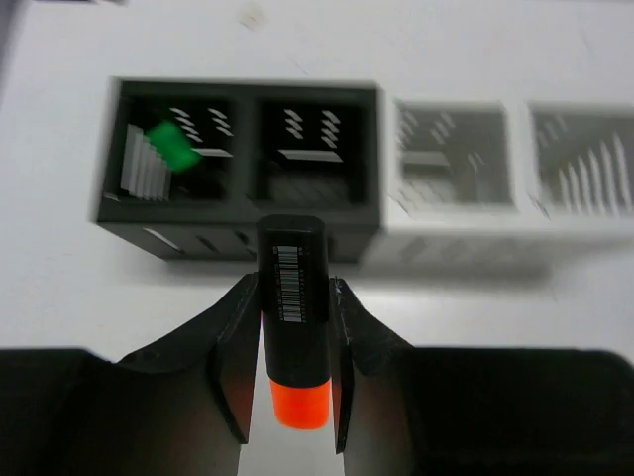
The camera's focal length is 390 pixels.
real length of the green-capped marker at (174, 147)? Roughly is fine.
4cm.
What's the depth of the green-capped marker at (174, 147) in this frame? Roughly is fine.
31cm.
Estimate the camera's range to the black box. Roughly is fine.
27cm.
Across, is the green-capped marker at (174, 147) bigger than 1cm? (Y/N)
Y.
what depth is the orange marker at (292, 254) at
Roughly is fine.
13cm.
